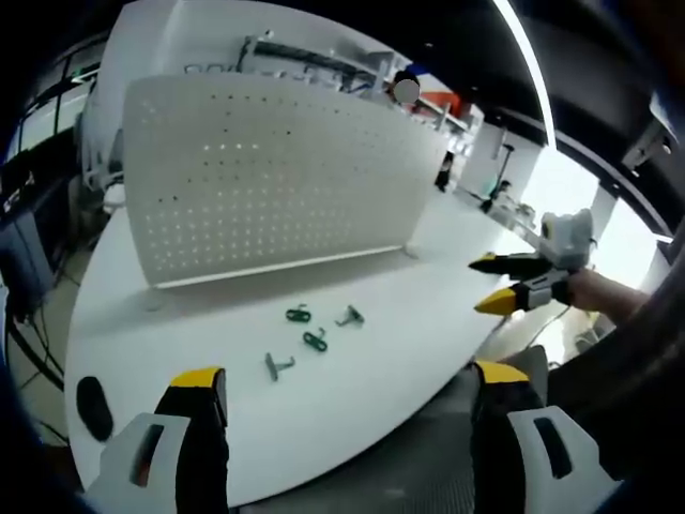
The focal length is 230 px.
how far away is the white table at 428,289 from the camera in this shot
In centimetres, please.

The white table at 428,289 sits about 56.3 centimetres away.

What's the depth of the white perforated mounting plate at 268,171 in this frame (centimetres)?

Depth: 34.2 centimetres.

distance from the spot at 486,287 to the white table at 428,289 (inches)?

10.9 inches

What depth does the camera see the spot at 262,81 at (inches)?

Close to 9.4 inches.

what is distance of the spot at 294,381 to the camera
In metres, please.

The depth is 0.291 metres.

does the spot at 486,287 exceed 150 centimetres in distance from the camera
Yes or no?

No

